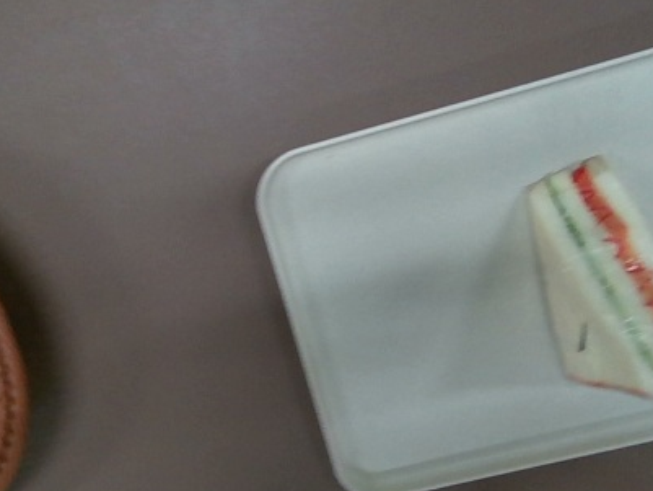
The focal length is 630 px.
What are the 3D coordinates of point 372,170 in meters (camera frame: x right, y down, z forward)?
(0.028, -0.046, 0.409)

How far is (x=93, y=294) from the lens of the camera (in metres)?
0.42

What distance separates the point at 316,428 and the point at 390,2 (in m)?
0.29

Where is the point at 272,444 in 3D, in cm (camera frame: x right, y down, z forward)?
(-4.0, 14.8, 45.8)

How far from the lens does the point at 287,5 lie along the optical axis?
384mm

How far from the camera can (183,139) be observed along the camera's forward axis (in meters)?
0.40

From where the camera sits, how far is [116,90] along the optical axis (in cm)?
39.3

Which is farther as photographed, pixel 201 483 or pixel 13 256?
pixel 201 483

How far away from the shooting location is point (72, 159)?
0.40 meters

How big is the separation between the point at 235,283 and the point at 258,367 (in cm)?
6.5

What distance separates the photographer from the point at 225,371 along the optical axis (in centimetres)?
44.2

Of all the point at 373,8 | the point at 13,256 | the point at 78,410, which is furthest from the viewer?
the point at 78,410

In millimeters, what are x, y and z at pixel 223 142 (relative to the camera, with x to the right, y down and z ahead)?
(-65, -64, 403)

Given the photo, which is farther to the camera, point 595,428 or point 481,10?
point 595,428

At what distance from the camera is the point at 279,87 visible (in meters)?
0.40

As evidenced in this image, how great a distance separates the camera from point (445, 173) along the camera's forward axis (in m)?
0.41

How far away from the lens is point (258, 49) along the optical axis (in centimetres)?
39.0

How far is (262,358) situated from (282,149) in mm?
145

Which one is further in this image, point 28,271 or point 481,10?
point 28,271

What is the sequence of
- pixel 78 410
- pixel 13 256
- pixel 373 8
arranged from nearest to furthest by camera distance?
pixel 373 8
pixel 13 256
pixel 78 410

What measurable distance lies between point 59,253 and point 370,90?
9.02 inches

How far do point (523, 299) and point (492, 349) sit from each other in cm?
4.1

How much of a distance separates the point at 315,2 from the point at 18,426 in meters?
0.32
